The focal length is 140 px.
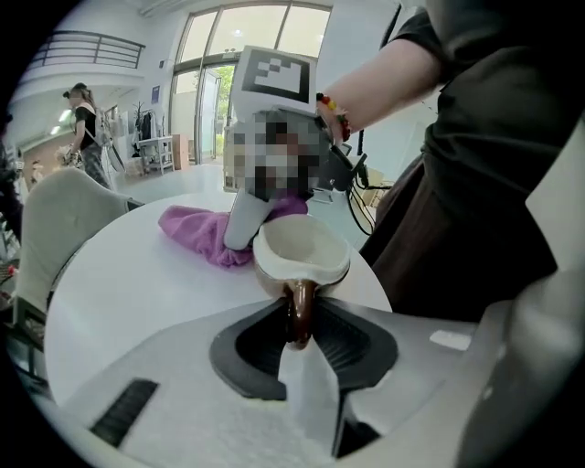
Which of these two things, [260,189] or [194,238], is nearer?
[260,189]

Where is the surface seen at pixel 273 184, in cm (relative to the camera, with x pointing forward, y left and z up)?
(10.5, 1.9, 3.5)

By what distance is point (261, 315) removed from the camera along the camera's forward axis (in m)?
0.070

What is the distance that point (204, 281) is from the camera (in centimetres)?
13.8

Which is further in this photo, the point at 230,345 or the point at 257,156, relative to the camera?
the point at 257,156

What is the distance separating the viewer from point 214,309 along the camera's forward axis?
0.389ft

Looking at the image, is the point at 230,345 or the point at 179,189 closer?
the point at 230,345

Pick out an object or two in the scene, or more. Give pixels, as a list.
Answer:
- mug [299, 260]

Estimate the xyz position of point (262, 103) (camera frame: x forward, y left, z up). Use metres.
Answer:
(0.074, 0.024, 0.087)

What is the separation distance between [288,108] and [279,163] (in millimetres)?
40

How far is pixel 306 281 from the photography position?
0.095 metres

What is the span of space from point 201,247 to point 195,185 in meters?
2.544

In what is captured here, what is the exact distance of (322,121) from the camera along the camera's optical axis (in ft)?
0.288

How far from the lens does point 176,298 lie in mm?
111

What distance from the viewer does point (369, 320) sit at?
0.197ft

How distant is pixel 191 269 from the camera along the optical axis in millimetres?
145

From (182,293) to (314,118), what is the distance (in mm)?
211

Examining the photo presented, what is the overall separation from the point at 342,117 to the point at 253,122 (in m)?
0.090
